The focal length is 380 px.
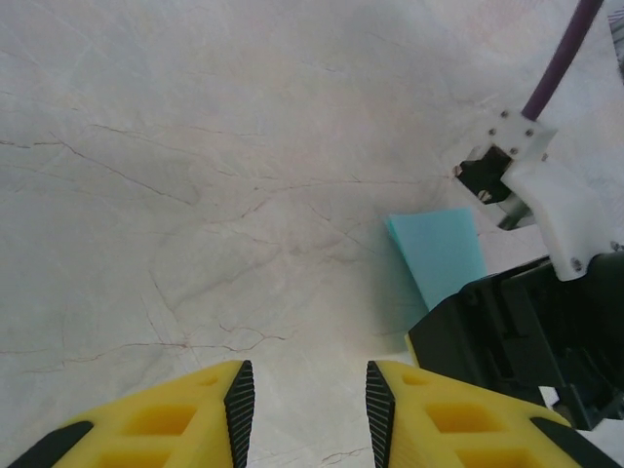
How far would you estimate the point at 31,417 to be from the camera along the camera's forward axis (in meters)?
0.140

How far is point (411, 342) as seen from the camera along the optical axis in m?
0.200

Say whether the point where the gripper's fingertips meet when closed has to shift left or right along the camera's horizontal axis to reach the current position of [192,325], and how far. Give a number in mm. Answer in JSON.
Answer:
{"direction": "left", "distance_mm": 54}

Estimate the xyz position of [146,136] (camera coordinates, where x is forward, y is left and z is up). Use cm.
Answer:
(18.5, 7.7, 4.8)

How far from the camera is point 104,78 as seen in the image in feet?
0.590

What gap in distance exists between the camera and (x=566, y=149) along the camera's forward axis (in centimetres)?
44.7

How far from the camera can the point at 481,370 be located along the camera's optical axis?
16.6 centimetres

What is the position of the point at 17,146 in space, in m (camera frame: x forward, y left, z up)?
(0.155, 0.119, 0.036)

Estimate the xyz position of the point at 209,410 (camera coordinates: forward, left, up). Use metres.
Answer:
(0.065, 0.017, -0.030)

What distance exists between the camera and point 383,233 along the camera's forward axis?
10.08 inches

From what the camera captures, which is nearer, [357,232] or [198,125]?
[198,125]

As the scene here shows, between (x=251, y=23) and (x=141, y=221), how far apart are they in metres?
0.143

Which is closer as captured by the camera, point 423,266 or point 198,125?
point 198,125

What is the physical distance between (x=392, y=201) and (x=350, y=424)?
0.145 m

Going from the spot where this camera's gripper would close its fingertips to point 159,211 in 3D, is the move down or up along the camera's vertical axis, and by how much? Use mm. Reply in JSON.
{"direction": "up", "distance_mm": 47}

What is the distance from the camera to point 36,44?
16.7cm

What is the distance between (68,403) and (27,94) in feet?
0.422

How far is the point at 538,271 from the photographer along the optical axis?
0.501 feet

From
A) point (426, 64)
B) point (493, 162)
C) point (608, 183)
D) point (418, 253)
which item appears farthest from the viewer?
point (608, 183)

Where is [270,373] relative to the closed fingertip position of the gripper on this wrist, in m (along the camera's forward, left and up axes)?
(0.100, 0.019, -0.035)

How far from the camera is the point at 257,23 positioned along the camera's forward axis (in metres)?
0.236

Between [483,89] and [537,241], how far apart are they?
15.7 cm

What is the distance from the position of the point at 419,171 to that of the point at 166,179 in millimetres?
187

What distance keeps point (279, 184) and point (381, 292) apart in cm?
9.4

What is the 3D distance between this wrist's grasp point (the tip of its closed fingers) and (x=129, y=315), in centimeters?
10.5

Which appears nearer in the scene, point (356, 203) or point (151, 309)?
point (151, 309)

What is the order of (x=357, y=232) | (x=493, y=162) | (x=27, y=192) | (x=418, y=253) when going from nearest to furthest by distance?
(x=27, y=192), (x=493, y=162), (x=357, y=232), (x=418, y=253)
